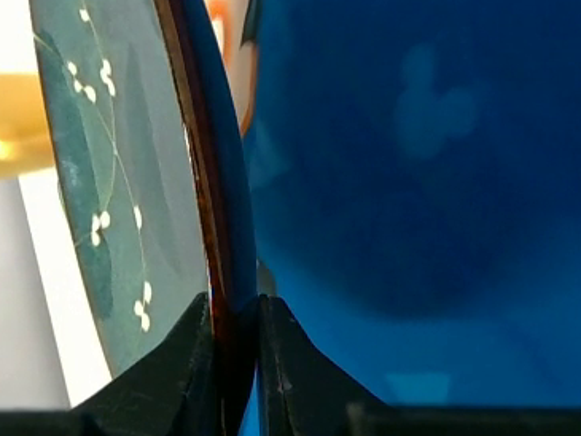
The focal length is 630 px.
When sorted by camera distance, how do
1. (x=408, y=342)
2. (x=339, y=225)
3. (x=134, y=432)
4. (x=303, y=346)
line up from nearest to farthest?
1. (x=134, y=432)
2. (x=303, y=346)
3. (x=408, y=342)
4. (x=339, y=225)

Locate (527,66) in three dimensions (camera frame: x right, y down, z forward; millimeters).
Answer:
(63, -41, 173)

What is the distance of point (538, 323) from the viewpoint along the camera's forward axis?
0.186 m

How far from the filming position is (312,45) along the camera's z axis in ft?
0.803

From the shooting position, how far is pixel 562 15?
162 mm

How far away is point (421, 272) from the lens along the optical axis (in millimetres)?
220

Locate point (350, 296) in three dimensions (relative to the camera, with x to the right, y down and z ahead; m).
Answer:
(0.024, 0.032, 0.255)

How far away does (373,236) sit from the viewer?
0.237 meters

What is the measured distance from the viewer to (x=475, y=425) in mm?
34

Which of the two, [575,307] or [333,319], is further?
[333,319]

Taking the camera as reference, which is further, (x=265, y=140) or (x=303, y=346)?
(x=265, y=140)

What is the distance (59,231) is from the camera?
27.23 inches

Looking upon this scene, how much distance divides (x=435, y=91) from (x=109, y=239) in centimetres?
13.0

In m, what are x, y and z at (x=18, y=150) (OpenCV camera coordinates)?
(-0.189, -0.047, 0.419)

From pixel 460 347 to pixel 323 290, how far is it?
7.2 centimetres

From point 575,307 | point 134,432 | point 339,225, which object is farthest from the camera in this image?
point 339,225

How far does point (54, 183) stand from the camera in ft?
2.192

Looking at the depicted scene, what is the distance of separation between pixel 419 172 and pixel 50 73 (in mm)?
150

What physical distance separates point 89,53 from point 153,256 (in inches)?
2.80

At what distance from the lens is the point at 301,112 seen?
0.258 meters

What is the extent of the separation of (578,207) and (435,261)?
55 millimetres

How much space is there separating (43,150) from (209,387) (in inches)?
15.18

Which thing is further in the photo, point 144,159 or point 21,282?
point 21,282
